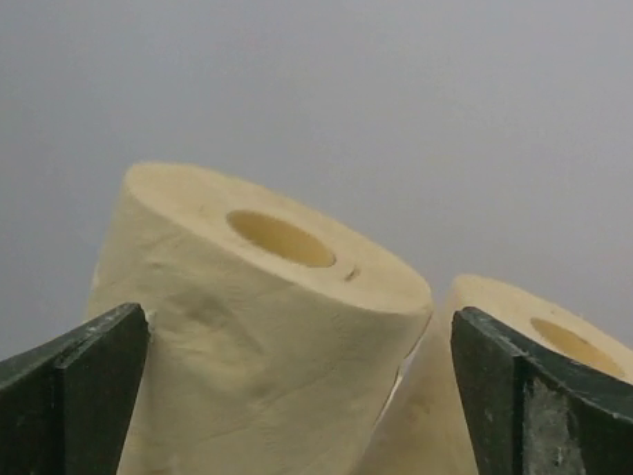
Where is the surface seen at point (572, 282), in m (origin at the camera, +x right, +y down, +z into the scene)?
(0.164, 0.029, 0.344)

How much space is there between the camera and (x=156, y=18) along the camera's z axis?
0.407 metres

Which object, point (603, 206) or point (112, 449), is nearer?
point (112, 449)

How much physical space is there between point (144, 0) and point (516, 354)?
400 mm

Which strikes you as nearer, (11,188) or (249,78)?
(249,78)

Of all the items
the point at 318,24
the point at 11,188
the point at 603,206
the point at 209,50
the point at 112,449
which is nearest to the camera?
the point at 112,449

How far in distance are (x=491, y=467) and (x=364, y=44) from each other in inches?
12.06

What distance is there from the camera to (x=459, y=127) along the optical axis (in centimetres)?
35.3

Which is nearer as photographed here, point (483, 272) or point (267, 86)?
point (483, 272)

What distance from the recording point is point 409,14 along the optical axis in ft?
1.154

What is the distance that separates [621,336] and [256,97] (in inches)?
11.48

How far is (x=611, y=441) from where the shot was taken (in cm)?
6.6

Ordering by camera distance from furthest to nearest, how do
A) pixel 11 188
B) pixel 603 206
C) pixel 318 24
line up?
1. pixel 11 188
2. pixel 318 24
3. pixel 603 206

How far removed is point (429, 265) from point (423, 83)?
0.396 ft

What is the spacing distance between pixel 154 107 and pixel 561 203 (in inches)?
11.89

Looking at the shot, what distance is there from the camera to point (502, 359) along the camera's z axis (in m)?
0.106

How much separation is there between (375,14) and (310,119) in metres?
0.081

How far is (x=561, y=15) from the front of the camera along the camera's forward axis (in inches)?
12.84

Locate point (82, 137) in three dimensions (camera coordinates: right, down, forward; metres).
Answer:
(-0.193, -0.083, 0.450)

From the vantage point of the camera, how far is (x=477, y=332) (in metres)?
0.123

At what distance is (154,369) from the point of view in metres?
0.140

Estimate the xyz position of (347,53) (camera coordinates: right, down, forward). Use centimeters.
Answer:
(2.1, -12.4, 36.8)

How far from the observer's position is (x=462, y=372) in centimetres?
13.7
